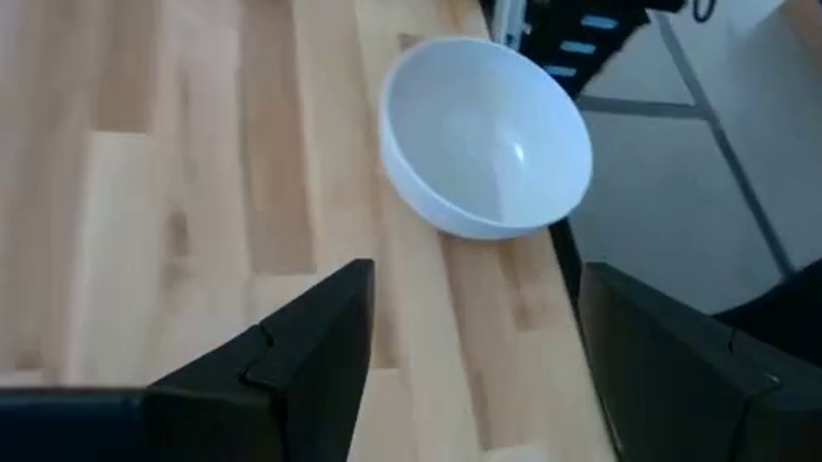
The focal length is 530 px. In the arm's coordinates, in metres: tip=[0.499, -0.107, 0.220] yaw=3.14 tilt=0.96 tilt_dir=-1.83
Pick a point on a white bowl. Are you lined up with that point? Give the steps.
White bowl: pixel (485, 135)
Where the gripper would land if lowered vertically: (321, 439)
Error right in the picture ~ 0.096 m
Error up in the picture ~ 0.212 m
Picture right, in the arm's axes = (cos(yaw), sin(yaw)) = (cos(3.14), sin(3.14)) = (-1.000, 0.002)
Picture up, in the arm's axes = (-sin(yaw), cos(yaw)) = (-0.002, -1.000)
Move = error right * picture right + error up * picture up = 0.096 * (-1.000, 0.002) + 0.212 * (-0.002, -1.000) = (-0.096, -0.212) m
Target = tip + move = (0.499, -0.107) + (-0.096, -0.212) = (0.403, -0.319) m
Length of the move = sqrt((-0.096)**2 + (-0.212)**2) = 0.233 m
Lined up (within 0.02 m)? 0.233 >= 0.02, so no
